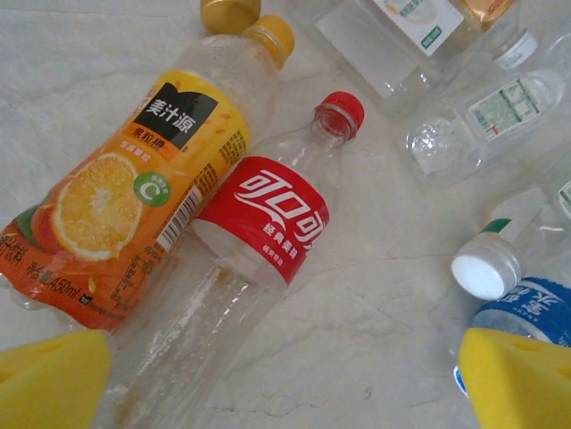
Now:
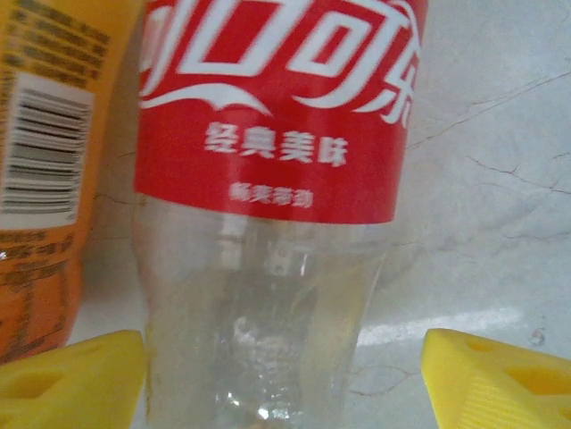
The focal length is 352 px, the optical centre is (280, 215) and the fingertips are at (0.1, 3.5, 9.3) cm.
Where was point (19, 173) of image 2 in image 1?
[173, 220]
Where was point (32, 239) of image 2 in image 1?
[160, 251]
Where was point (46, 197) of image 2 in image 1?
[172, 234]
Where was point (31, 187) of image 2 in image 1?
[172, 227]
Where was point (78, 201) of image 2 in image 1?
[176, 239]
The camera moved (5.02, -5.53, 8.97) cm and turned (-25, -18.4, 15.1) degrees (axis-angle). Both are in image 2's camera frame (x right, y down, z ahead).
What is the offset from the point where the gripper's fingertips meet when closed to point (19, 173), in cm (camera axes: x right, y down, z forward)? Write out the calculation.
In image 1: (173, 220)
Lens distortion: small
Corrected for the turn = (173, 220) rotated by (25, 18.4, -15.1) degrees = (270, 76)
Disparity in x = 270 − 19 = 251 px
Pixels from centre = 270 − 280 = -10 px
Depth = (focal length × move right − pixels from centre × move ahead) / disparity = (352 × 5.02 − (-10) × 8.97) / 251 = (1767.04 − (-89.7)) / 251 = 1856.74 / 251 = 7.4 cm
Right of the camera = (x − centre x) × depth / focal length = (19 − 280) × 7.4 / 352 = -5.5 cm
Down from the camera = (y − centre y) × depth / focal length = (173 − 215) × 7.4 / 352 = -0.9 cm
Offset = (right, down, depth) − fingertips = (-5.5, -0.9, 7.4) − (0.1, 3.5, 9.3) = (-5.6, -4.4, -1.9) cm
Would the fingertips close on that exact spot? no
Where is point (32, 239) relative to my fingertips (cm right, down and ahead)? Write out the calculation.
In image 1: (160, 251)
Lens distortion: small
Corrected for the turn = (160, 251) rotated by (25, 18.4, -15.1) degrees = (268, 111)
Disparity in x = 268 − 32 = 236 px
Pixels from centre = 268 − 280 = -12 px
Depth = (focal length × move right − pixels from centre × move ahead) / disparity = (352 × 5.02 − (-12) × 8.97) / 236 = (1767.04 − (-107.64)) / 236 = 1874.68 / 236 = 7.9 cm
Right of the camera = (x − centre x) × depth / focal length = (32 − 280) × 7.9 / 352 = -5.6 cm
Down from the camera = (y − centre y) × depth / focal length = (239 − 215) × 7.9 / 352 = 0.5 cm
Offset = (right, down, depth) − fingertips = (-5.6, 0.5, 7.9) − (0.1, 3.5, 9.3) = (-5.7, -3.0, -1.4) cm
Would the fingertips close on that exact spot? no
